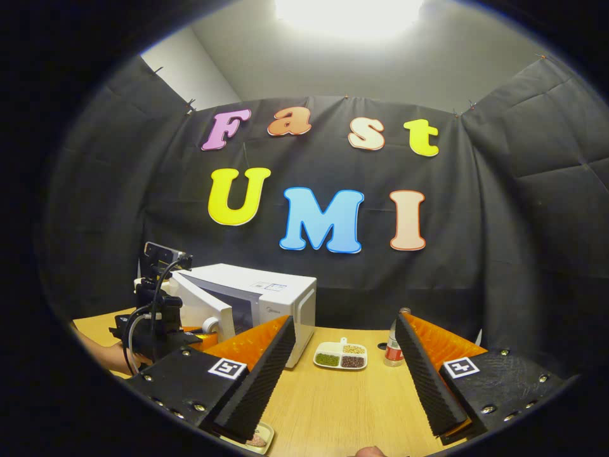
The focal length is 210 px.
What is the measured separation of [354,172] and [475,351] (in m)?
0.924

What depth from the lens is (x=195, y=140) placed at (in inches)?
43.74

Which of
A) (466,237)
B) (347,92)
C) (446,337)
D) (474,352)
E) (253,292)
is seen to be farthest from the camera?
(347,92)

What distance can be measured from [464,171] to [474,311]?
786 millimetres

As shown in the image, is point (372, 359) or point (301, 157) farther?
point (301, 157)

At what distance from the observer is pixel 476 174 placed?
671mm

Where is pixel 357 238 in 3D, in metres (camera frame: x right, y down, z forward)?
(0.225, 0.051, 0.844)

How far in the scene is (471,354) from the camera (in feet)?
0.197

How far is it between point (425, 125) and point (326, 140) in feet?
1.866

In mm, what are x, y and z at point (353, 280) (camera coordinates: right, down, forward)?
(204, 251, 819)

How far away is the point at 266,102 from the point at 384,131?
78.5cm

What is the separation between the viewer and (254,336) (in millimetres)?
115

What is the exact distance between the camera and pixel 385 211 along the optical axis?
0.837 meters

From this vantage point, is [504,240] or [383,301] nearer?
[504,240]

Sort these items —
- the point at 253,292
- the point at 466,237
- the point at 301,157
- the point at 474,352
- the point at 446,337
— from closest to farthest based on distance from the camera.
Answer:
the point at 474,352 < the point at 446,337 < the point at 253,292 < the point at 466,237 < the point at 301,157

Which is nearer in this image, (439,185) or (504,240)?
(504,240)

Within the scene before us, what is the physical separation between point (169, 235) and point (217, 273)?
0.645 meters

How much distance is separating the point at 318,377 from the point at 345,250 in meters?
0.579

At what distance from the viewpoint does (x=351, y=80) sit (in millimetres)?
1818

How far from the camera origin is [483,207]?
2.059 feet

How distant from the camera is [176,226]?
3.295 feet

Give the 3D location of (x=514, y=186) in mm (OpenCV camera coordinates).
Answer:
(747, -191, 426)

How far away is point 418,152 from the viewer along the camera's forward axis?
84.1 centimetres
